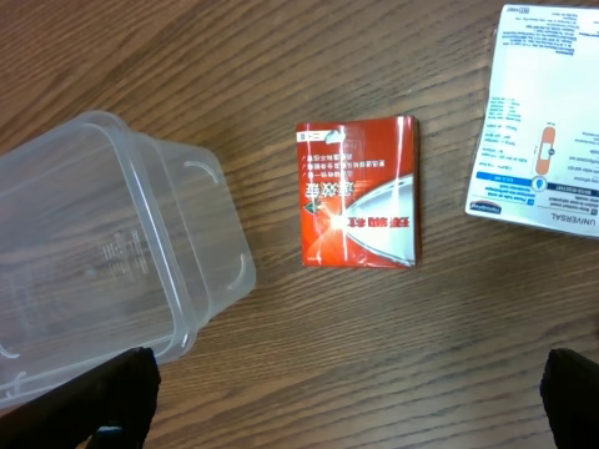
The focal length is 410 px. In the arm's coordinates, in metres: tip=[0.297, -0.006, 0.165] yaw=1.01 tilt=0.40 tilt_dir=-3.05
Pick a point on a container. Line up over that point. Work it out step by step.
Container: at (100, 256)
Where the gripper would land: (408, 255)
Offset right in the picture: about -0.256 m
Offset up in the picture: about -0.020 m
Picture right, in the arm's axes = (cos(yaw), sin(yaw)) = (cos(1.01), sin(1.01)) = (0.532, 0.847)
Picture up, in the arm's axes = (-sin(yaw), cos(yaw)) = (-0.847, 0.532)
Move = offset right * picture right + offset up * picture up = -0.256 * (0.532, 0.847) + (-0.020) * (-0.847, 0.532) = (-0.119, -0.227) m
New position = tip + move = (0.297, -0.006) + (-0.119, -0.227) = (0.178, -0.233) m
Distance to move = sqrt((-0.119)^2 + (-0.227)^2) = 0.256 m
Lined up before the move (within 0.02 m)? 0.256 >= 0.02, so no
